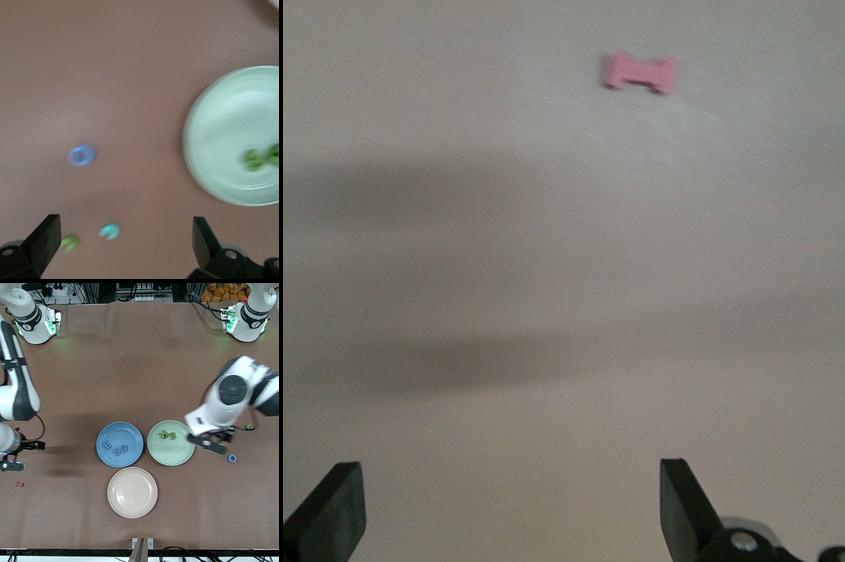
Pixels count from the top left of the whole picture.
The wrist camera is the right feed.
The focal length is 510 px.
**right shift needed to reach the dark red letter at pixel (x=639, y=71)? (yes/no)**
yes

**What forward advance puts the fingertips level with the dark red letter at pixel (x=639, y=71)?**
roughly 0.105 m

